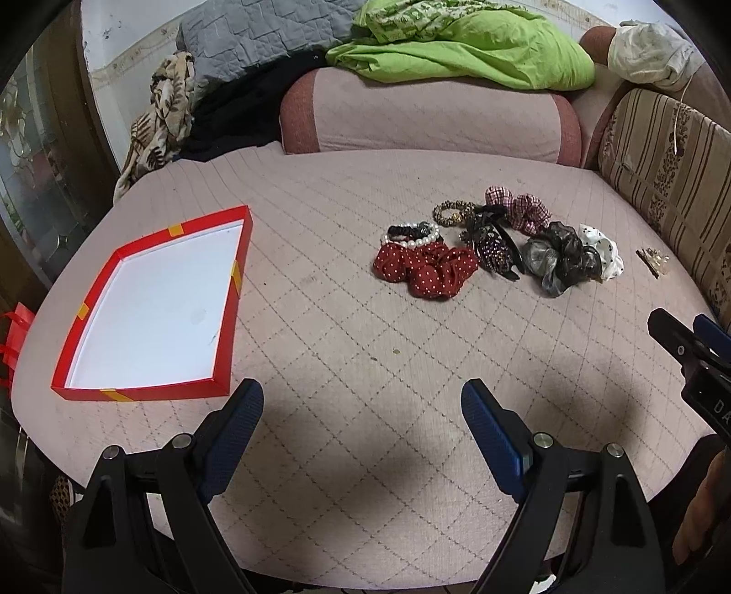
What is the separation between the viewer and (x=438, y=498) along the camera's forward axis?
139 millimetres

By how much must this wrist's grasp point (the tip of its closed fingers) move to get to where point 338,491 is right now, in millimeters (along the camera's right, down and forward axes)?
(-15, 80, 16)

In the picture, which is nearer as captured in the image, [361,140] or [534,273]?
[534,273]

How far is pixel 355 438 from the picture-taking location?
0.551 ft

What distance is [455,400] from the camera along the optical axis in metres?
0.182

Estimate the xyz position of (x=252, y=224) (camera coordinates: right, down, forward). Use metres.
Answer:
(-0.150, -0.111, 0.348)

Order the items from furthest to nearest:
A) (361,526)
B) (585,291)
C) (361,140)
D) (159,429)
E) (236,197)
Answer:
(361,140) → (236,197) → (585,291) → (159,429) → (361,526)

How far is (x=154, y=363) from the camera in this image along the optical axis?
199 millimetres

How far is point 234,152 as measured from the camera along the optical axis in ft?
1.901

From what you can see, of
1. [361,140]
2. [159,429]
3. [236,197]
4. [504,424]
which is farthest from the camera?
[361,140]

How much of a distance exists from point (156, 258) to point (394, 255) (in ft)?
1.055

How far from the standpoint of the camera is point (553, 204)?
36.7 centimetres

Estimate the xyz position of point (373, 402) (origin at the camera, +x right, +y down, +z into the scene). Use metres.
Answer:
(0.007, 0.066, 0.185)

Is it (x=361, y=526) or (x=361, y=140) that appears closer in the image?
(x=361, y=526)

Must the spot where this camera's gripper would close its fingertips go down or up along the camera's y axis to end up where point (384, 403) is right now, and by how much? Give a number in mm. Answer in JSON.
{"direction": "down", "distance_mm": 32}

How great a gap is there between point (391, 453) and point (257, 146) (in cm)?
72.9

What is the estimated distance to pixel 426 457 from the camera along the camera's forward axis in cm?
15.7

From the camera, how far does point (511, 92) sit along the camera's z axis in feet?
1.530

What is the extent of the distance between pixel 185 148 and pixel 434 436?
0.922 metres

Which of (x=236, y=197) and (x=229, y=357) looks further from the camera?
(x=236, y=197)

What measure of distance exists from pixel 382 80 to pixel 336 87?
0.355ft

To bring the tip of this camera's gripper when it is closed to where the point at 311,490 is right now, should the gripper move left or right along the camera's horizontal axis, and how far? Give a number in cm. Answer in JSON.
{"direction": "left", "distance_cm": 3.3}

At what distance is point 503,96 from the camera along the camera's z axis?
0.471 meters

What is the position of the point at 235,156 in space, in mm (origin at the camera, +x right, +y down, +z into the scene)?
(-308, -360, 558)

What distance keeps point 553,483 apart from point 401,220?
1.083ft

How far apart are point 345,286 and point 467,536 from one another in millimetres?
231

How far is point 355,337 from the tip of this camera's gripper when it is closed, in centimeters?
9.4
